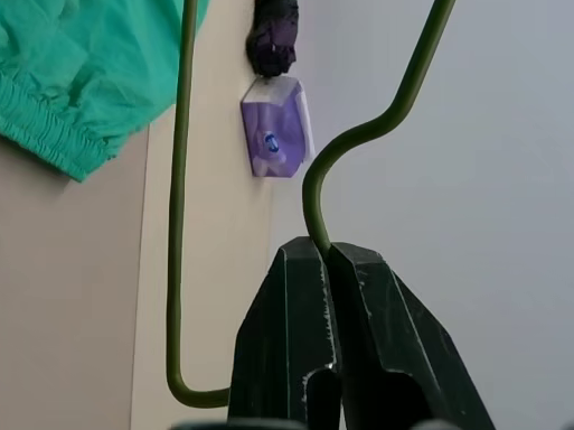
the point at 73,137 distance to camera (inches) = 9.9
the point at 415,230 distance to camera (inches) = 27.4
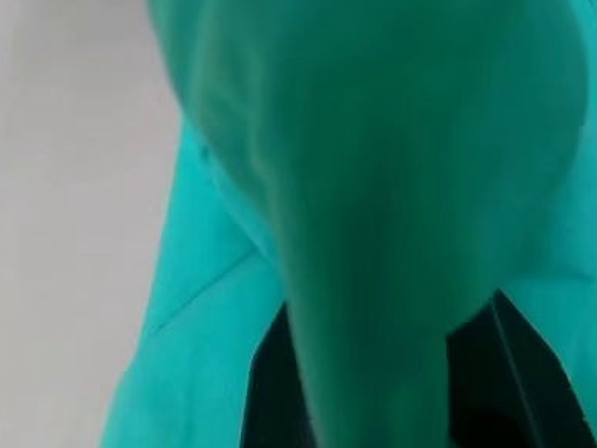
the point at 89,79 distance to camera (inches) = 7.2
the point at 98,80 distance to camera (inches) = 7.2
